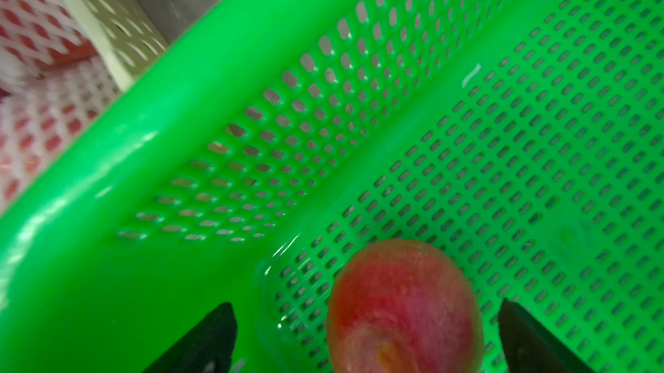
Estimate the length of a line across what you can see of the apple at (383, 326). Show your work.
True size: about 6.0 cm
Edge pixels: (327, 326), (482, 326)
Apparent size = 482 - 327 = 155 px
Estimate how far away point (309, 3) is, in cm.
7.8
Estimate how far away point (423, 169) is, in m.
0.153
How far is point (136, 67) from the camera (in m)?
0.098
